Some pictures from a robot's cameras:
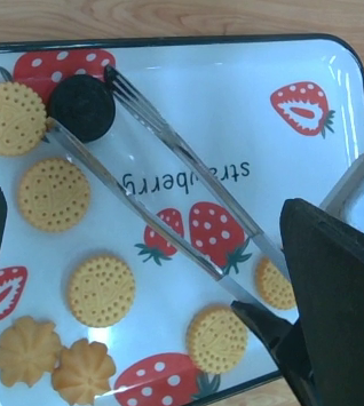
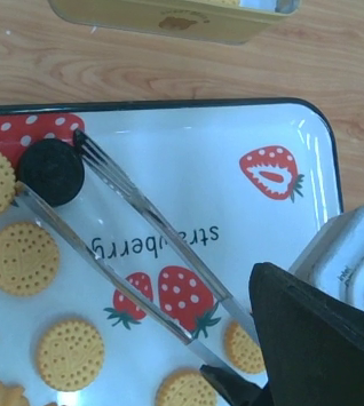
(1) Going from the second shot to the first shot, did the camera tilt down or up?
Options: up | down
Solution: down
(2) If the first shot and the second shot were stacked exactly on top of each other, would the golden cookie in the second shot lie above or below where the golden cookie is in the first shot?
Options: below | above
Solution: below
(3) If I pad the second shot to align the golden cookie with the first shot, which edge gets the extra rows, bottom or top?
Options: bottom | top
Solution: bottom
